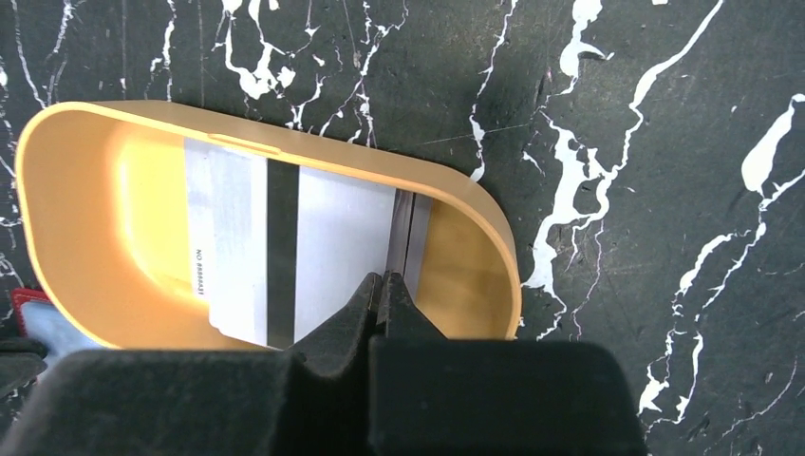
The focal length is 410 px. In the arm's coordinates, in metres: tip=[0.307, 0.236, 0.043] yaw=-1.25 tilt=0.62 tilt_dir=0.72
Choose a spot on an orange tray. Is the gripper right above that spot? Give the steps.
Orange tray: at (102, 149)
Spot straight below the gripper: (393, 265)
Offset right in the image ~ -0.129 m
Offset up in the image ~ 0.043 m
Image right, in the arm's axes = (cos(yaw), sin(yaw)) = (cos(-1.25), sin(-1.25)) = (0.315, -0.949)
Image up, in the arm's axes = (-sin(yaw), cos(yaw)) = (0.949, 0.315)
Move = offset right * image right + offset up * image up = -0.129 * (0.315, -0.949) + 0.043 * (0.949, 0.315) = (0.000, 0.136) m
New position = tip + move = (0.307, 0.236) + (0.000, 0.136) = (0.307, 0.372) m
Length of the move = sqrt(0.000**2 + 0.136**2) = 0.136 m
Lined up (within 0.02 m)? 0.136 >= 0.02, so no
